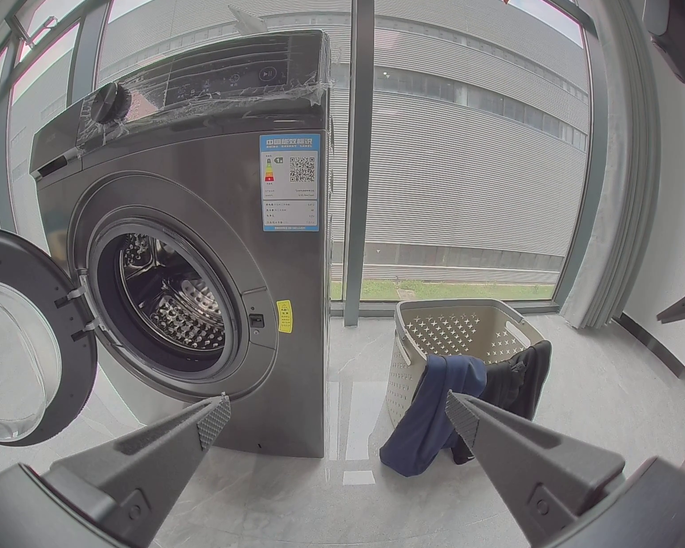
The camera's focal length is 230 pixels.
Question: Which lies at a shorter distance from the camera: the spot at [458, 344] or the spot at [280, 352]?
Answer: The spot at [280, 352].

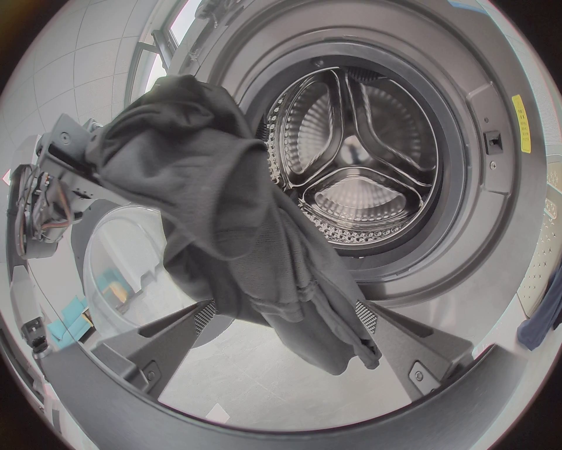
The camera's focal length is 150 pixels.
Question: Which lies at a shorter distance from the camera: the spot at [211, 177] or the spot at [392, 211]?
Answer: The spot at [211, 177].

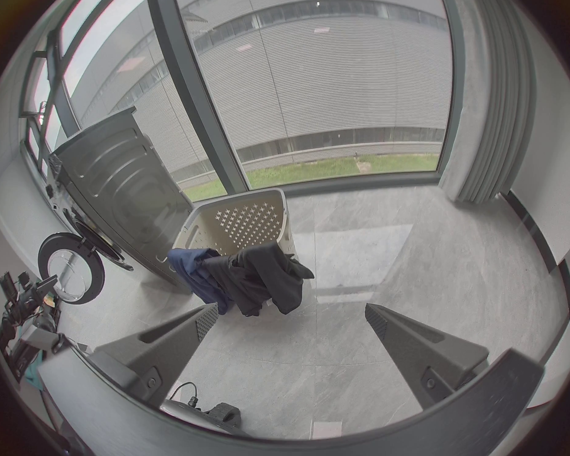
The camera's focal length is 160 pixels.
Question: Which lies at a shorter distance from the camera: the black garment near [262, 278] or the spot at [191, 105]?
Answer: The black garment near [262, 278].

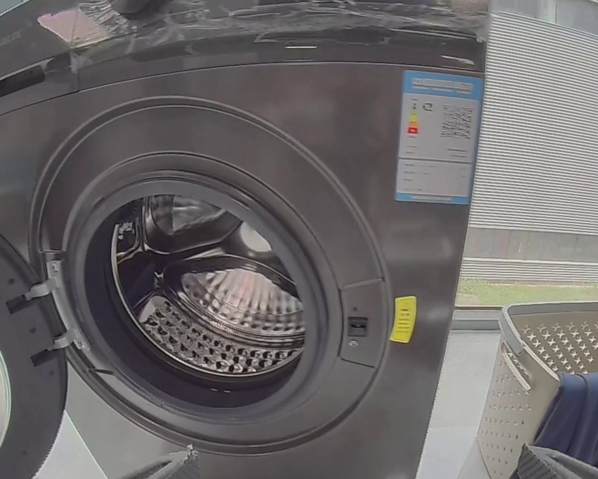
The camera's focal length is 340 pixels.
Question: Which lies at a shorter distance from the camera: the spot at [127, 185] or the drum near [201, 297]?
Answer: The spot at [127, 185].

